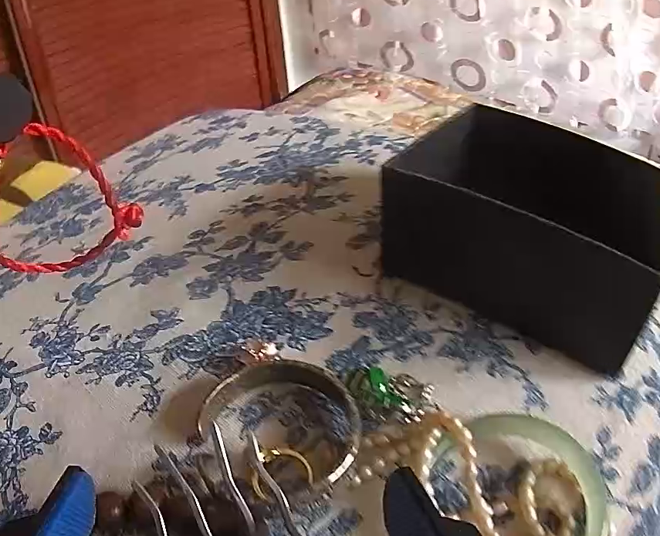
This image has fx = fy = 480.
In this image, the depth of the spot at pixel (564, 138) is roughly 25.6 cm.
The spot at pixel (286, 290) lies at a distance from the spot at pixel (8, 419) of about 14.3 cm.
Measured in 3D, the distance from the spot at pixel (316, 153) to the spot at pixel (564, 138) is 18.3 cm.
From where the picture was taken, the spot at pixel (8, 419) is about 16.3 cm away.
